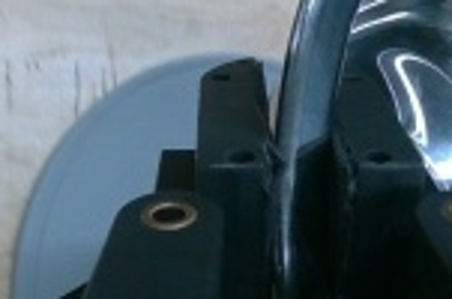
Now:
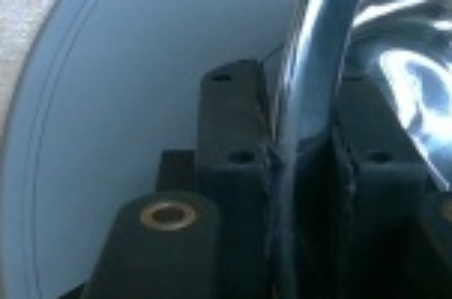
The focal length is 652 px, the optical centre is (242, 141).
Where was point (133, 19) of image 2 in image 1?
[95, 170]
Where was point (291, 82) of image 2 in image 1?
moved
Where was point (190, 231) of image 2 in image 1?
on the gripper
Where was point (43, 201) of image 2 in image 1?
[41, 293]
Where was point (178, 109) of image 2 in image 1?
hidden
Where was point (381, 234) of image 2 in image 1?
on the gripper
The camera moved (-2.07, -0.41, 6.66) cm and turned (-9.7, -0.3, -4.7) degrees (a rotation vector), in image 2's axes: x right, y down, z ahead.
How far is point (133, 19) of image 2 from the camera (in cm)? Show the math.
Same point in image 1: (95, 170)
Lens distortion: small
Without the rotation = (95, 170) rotated by (9.7, 0.3, 4.7) degrees = (100, 47)
Shift in x = 100 - 133 = -33 px
Pixels from centre = 100 - 242 = -142 px
Depth = (focal length * move right - pixels from centre * move ahead) / shift = (652 * (-2.07) - (-142) * 6.66) / (-33) = (-1349.64 - (-945.72)) / (-33) = -403.92 / (-33) = 12.2 cm
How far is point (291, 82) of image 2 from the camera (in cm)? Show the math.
Same point in image 1: it moved, so can't triangulate
Depth by eye ≈ 9.1 cm
